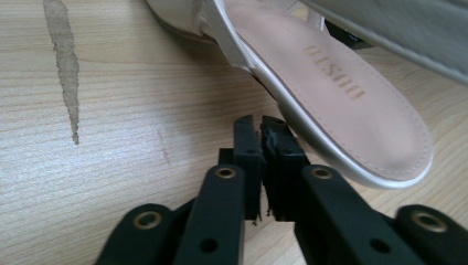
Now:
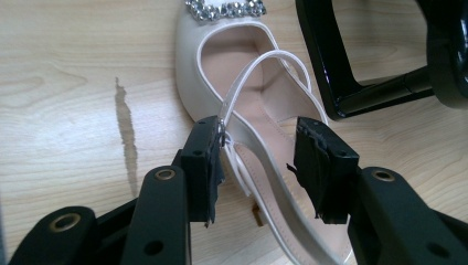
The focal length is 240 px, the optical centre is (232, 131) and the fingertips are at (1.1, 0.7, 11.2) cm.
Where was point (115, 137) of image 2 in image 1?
[42, 40]
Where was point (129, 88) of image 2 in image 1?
out of view
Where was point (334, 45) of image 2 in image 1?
out of view
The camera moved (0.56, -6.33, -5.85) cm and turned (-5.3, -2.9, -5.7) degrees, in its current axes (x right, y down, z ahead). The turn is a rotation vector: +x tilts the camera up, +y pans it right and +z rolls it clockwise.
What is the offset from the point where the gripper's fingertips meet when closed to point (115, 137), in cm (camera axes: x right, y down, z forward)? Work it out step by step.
In image 1: (42, 40)
Lens distortion: small
Corrected for the turn = (42, 40) rotated by (5.3, 2.9, 5.7) degrees = (64, -1)
Shift in y = -1 − 137 = -138 px
Pixels from centre = -1 − 131 = -132 px
Depth = (focal length × move down − pixels from centre × move ahead) ÷ shift = (240 × (-6.33) − (-132) × (-5.85)) ÷ (-138) = (-1519.2 − 772.2) ÷ (-138) = -2291.4 ÷ (-138) = 16.6 cm
Right of the camera = (x − centre x) × depth ÷ focal length = (115 − 232) × 16.6 ÷ 240 = -8.1 cm
Down from the camera = (y − centre y) × depth ÷ focal length = (137 − 131) × 16.6 ÷ 240 = 0.4 cm
From the fingertips = (right, down, depth) − fingertips = (-8.1, 0.4, 16.6) − (1.1, 0.7, 11.2) = (-9.2, -0.3, 5.4) cm
Between the fingers? no
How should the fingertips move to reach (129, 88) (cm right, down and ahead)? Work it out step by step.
In image 1: out of view, so can't triangulate
Depth by eye ≈ 17.4 cm
Right of the camera = (x − centre x) × depth ÷ focal length = (129 − 232) × 17.4 ÷ 240 = -7.5 cm
Down from the camera = (y − centre y) × depth ÷ focal length = (88 − 131) × 17.4 ÷ 240 = -3.1 cm
From the fingertips = (right, down, depth) − fingertips = (-7.5, -3.1, 17.4) − (1.1, 0.7, 11.2) = (-8.6, -3.8, 6.2) cm
Between the fingers? no
